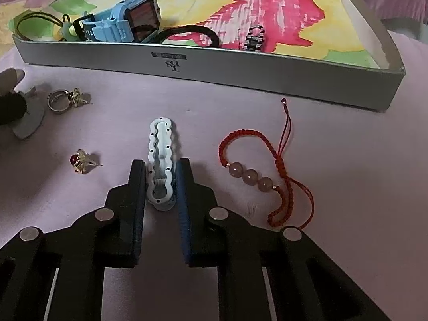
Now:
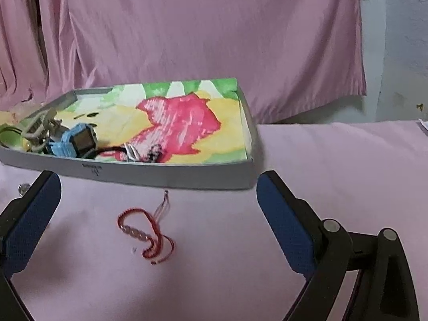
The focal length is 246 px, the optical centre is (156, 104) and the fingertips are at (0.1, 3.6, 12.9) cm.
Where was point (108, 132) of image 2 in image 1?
[174, 8]
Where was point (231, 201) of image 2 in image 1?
[372, 126]
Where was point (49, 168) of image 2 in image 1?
[95, 63]
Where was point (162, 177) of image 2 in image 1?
[275, 77]
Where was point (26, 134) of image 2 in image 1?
[58, 19]
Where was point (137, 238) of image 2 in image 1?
[256, 186]
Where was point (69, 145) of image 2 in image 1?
[123, 24]
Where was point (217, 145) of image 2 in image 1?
[329, 39]
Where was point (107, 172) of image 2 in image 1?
[192, 65]
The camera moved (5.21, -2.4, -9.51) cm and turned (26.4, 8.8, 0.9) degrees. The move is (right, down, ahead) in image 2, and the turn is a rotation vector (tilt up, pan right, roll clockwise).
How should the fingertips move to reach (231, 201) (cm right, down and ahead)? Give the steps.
Match in image 1: (372, 126)
Lens distortion: too large to triangulate
Estimated depth ≈ 21.4 cm
Right of the camera ≈ 7.2 cm
Down from the camera ≈ 9.2 cm
Offset = (right, down, depth) − fingertips = (7.2, 9.2, 21.4) − (0.1, 3.6, 12.9) = (7.1, 5.6, 8.5) cm
Between the fingers? no
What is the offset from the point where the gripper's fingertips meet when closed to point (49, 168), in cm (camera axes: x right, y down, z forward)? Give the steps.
Match in image 1: (95, 63)
Lens distortion: too large to triangulate
Estimated depth ≈ 27.6 cm
Right of the camera ≈ -13.2 cm
Down from the camera ≈ 7.9 cm
Offset = (right, down, depth) − fingertips = (-13.2, 7.9, 27.6) − (0.1, 3.6, 12.9) = (-13.3, 4.3, 14.7) cm
Between the fingers? no
